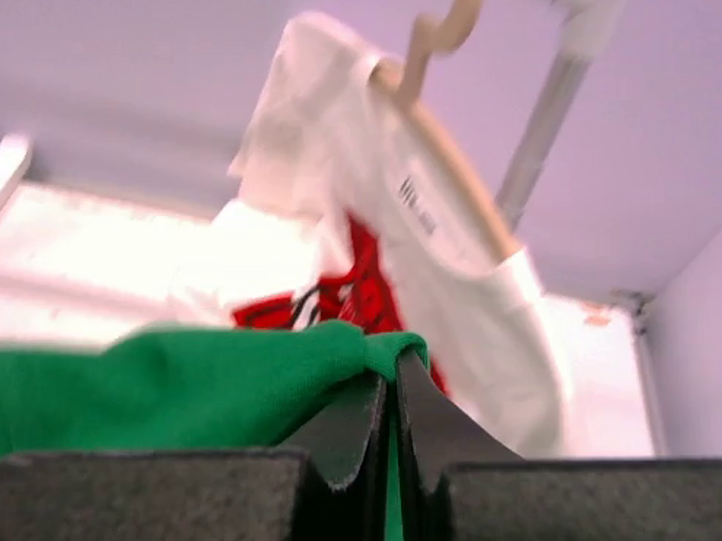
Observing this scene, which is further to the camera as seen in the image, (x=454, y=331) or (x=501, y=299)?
(x=454, y=331)

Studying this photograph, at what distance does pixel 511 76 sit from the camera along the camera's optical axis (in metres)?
0.528

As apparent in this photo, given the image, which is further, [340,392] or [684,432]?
[684,432]

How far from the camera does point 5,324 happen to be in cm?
57.2

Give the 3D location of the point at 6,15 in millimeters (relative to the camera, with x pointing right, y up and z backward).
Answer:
(-343, 248, -574)

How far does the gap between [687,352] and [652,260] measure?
0.119 m

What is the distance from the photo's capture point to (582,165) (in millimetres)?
600

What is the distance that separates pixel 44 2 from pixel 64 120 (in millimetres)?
138

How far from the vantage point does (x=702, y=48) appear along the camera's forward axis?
485 millimetres

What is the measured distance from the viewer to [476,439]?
0.275 ft

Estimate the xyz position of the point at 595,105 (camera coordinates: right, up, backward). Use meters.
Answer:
(0.229, 0.161, -0.545)

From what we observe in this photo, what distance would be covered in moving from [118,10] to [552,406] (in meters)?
0.525

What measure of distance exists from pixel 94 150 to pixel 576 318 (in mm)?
610

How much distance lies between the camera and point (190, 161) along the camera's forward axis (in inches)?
26.76

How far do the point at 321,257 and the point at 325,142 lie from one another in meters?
0.146

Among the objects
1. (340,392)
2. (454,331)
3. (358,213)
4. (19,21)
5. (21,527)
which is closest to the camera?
(21,527)

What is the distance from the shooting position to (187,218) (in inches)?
27.22

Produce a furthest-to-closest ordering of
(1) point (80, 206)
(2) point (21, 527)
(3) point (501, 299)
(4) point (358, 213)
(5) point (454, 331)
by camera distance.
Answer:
1. (1) point (80, 206)
2. (4) point (358, 213)
3. (5) point (454, 331)
4. (3) point (501, 299)
5. (2) point (21, 527)

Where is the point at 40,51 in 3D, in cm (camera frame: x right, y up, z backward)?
(-32.6, 22.3, -60.1)

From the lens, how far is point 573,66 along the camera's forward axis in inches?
12.57

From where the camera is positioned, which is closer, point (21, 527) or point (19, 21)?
point (21, 527)

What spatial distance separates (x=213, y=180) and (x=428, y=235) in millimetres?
394

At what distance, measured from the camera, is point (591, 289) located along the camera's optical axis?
28.63 inches
